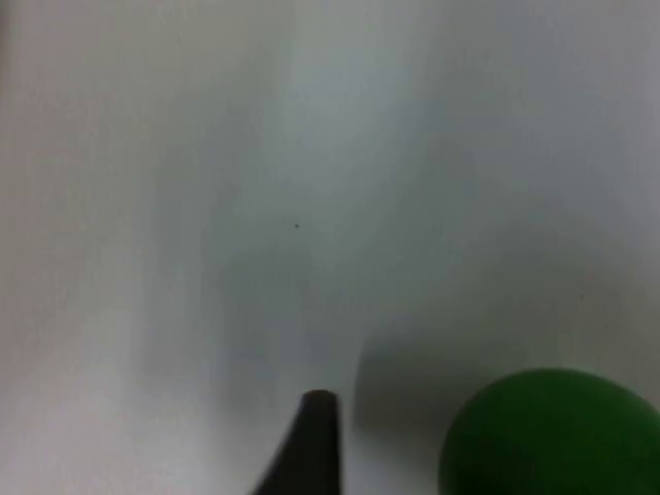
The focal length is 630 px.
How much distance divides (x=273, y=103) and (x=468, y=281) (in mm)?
56

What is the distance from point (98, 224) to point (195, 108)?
31 mm

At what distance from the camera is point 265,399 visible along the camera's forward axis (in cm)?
13.6

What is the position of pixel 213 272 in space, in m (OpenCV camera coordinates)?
(-0.024, 0.002, 0.133)

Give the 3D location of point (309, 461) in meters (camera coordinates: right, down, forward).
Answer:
(-0.003, 0.027, 0.087)

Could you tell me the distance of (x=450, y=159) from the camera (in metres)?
0.133

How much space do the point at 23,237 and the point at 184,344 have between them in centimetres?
3.9

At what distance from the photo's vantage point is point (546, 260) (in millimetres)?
135

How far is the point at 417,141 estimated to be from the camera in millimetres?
132

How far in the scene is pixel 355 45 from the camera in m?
0.130

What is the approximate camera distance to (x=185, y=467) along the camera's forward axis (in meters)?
0.137

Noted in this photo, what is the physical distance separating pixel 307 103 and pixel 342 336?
0.163ft

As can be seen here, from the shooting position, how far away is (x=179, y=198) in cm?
13.1

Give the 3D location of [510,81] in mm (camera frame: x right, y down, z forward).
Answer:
(38, -38, 132)

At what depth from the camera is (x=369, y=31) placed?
0.425ft

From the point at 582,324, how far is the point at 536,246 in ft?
0.065

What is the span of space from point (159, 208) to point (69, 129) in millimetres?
24

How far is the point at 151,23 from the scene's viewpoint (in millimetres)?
128
